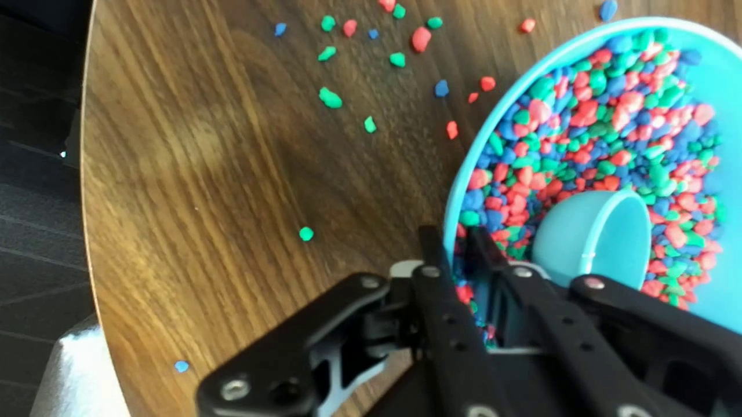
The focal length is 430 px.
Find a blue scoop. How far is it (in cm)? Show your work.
Pixel: (571, 231)
Edge pixels: (536, 235), (649, 240)
Span in pixels = sqrt((649 - 536)^2 + (240 - 235)^2) = 113 px
Physical span: about 5.3 cm
Depth = focal length * physical span / span in pixels = 430 * 5.3 / 113 = 20.2 cm
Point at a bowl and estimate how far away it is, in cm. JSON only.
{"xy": [725, 278], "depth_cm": 22.8}
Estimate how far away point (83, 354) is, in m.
0.837
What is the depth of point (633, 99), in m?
0.199
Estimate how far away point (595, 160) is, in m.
0.215
